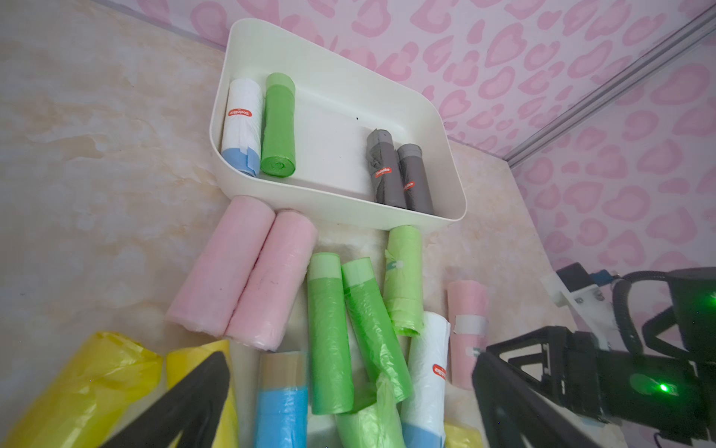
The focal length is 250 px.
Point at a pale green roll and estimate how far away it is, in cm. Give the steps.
Position in the image: (401, 285)
Endpoints: (384, 281), (422, 280)
Apparent span = √((422 - 384)² + (281 - 280)²) = 38 px
Physical span ≈ 4.9 cm
Depth = focal length × physical span / apparent span = 250 × 4.9 / 38 = 32.2 cm
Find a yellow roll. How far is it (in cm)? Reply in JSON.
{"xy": [182, 360], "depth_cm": 19.2}
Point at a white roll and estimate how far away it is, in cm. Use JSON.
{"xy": [244, 105], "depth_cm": 31.3}
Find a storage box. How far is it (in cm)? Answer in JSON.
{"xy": [349, 101], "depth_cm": 46.2}
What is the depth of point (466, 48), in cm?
46.8
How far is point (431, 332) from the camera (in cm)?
30.8
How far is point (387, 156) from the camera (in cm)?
39.9
